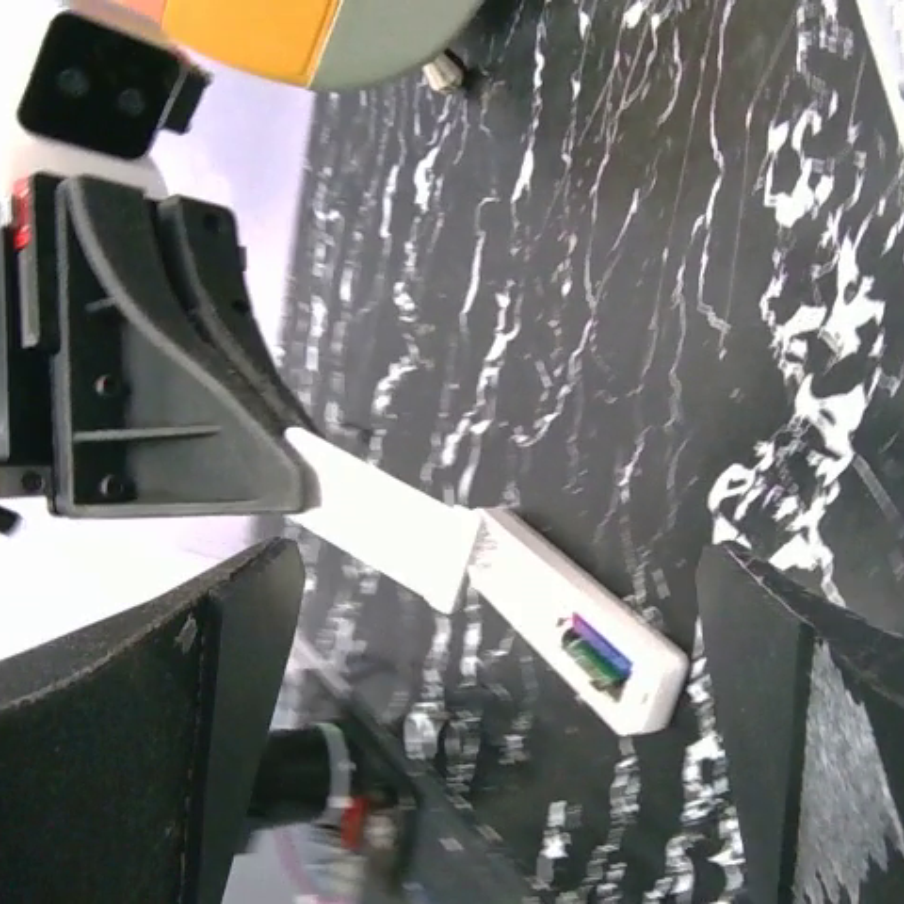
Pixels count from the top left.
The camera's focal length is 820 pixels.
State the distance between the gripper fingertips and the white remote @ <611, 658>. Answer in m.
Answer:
roughly 0.194 metres
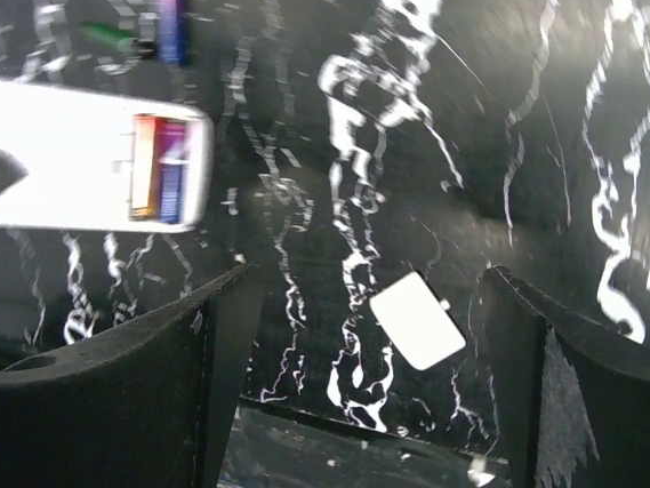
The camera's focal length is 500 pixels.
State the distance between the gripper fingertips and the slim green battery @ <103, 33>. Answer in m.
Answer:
roughly 0.243 metres
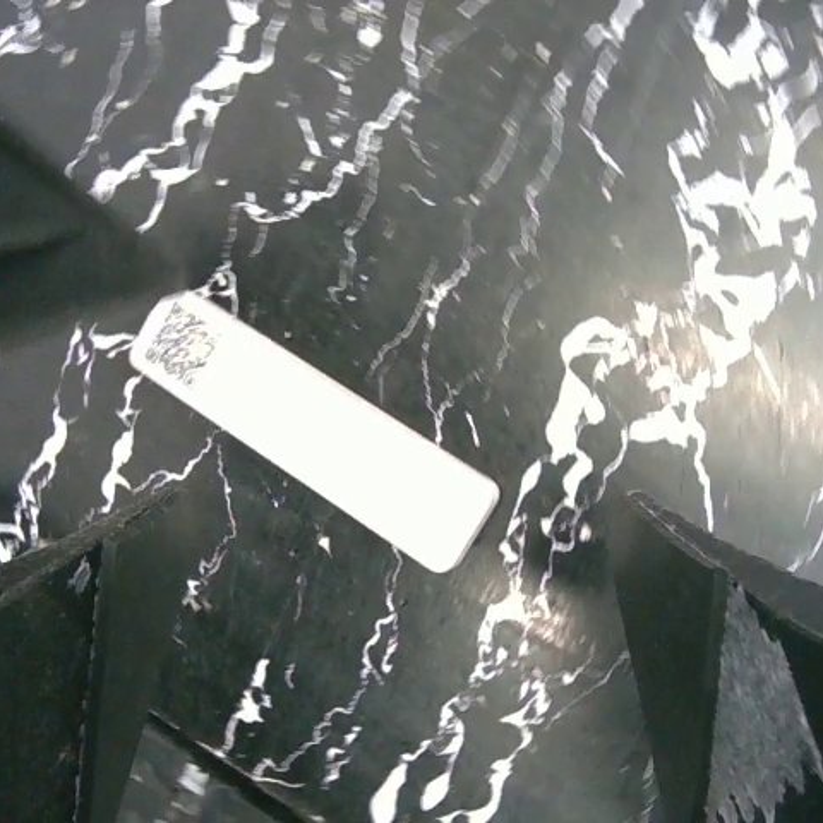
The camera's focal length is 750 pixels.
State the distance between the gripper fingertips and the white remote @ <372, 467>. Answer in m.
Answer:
roughly 0.113 metres
